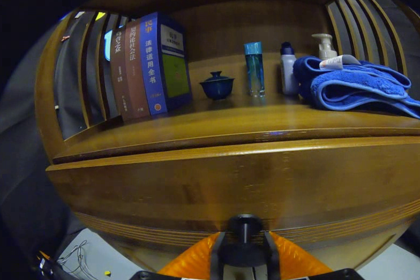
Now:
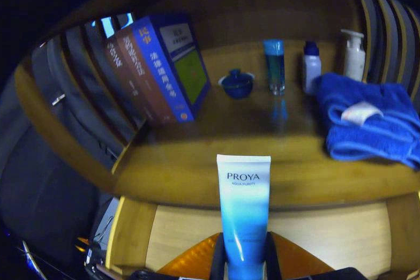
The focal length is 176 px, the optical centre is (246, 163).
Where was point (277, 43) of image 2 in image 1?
[256, 43]
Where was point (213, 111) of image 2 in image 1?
[189, 106]
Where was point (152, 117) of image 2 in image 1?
[127, 108]
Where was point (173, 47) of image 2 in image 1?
[166, 43]
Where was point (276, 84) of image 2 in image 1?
[255, 88]
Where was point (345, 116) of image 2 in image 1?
[323, 63]
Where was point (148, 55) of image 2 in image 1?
[144, 42]
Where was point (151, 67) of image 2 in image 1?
[143, 52]
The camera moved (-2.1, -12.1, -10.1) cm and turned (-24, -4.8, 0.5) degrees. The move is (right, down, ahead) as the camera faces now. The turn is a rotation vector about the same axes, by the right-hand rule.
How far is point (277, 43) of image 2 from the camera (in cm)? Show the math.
In image 1: (256, 43)
Lens distortion: too large to triangulate
Depth ~ 23.3 cm
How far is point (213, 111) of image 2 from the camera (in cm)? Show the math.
In image 1: (189, 106)
Lens distortion: too large to triangulate
Depth ~ 34.0 cm
